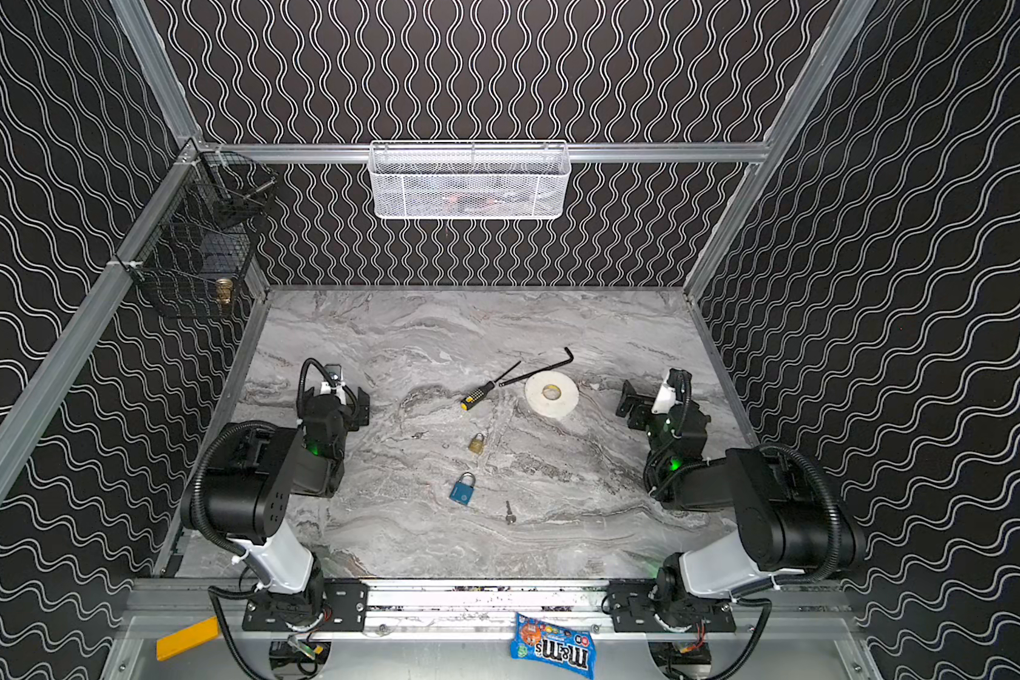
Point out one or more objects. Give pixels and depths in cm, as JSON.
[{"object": "black hex key", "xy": [567, 350], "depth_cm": 109.6}]
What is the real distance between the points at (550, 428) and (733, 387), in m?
0.49
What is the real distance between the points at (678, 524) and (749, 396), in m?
0.38
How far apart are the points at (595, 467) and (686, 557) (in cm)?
26.9
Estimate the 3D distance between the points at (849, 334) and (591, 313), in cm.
52.1
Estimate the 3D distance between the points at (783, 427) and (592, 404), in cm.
37.0
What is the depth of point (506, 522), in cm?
84.6
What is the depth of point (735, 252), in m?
1.08
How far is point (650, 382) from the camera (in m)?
1.04
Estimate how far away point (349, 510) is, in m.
0.86
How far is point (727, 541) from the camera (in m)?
0.57
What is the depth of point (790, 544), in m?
0.45
